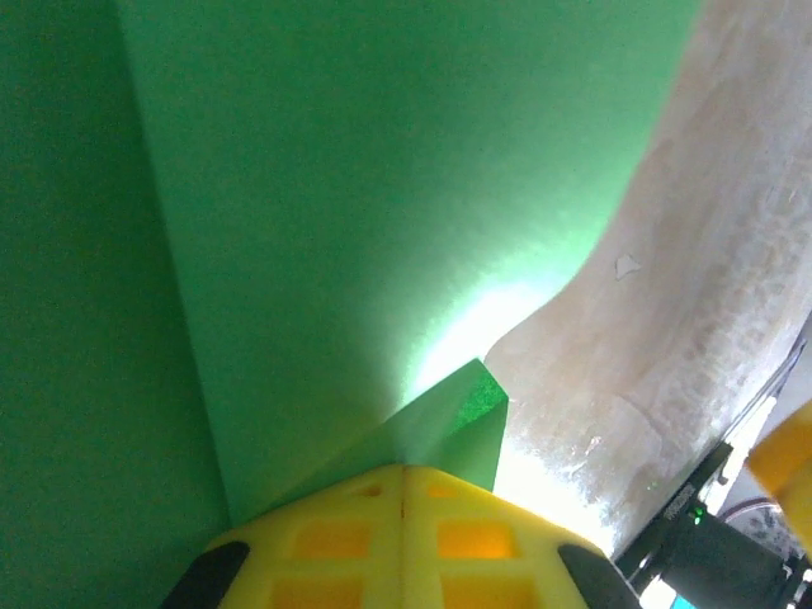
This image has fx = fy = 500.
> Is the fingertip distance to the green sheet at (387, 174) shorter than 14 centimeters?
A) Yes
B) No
A
